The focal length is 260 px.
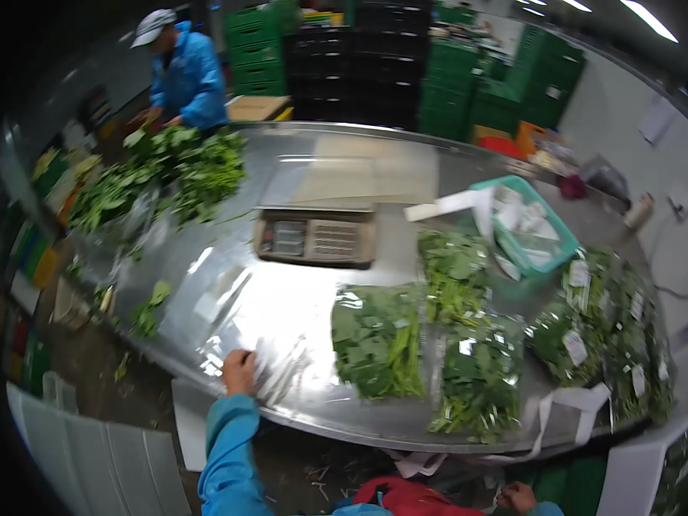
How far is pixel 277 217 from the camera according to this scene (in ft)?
2.341

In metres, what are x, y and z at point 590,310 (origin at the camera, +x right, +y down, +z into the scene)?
(0.673, 0.151, 0.481)

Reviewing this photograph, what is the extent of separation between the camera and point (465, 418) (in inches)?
17.48

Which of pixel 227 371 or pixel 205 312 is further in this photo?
pixel 205 312

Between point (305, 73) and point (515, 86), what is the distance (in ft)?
5.859

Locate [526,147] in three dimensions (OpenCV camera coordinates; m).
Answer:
(1.265, -0.801, 1.423)

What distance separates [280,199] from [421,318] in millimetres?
480

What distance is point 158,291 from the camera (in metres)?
0.679

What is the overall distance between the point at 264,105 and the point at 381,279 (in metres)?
1.549

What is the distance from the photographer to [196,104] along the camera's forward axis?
952 mm

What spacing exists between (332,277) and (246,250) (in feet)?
0.922

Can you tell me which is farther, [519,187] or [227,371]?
[519,187]

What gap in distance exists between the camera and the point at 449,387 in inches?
18.94

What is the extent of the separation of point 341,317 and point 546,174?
1.112 m

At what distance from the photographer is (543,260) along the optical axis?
0.630 m

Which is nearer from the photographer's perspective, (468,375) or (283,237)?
(468,375)

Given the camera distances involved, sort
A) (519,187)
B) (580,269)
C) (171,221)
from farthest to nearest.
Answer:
(171,221) → (519,187) → (580,269)

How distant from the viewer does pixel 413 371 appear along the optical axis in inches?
20.04

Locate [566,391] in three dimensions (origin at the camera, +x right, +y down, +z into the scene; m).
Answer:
(0.526, 0.337, 0.405)

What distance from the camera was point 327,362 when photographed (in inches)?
23.24

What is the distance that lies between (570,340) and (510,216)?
42.5 centimetres

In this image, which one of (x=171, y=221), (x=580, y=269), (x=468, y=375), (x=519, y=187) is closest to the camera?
(x=468, y=375)

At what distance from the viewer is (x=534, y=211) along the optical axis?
698 mm
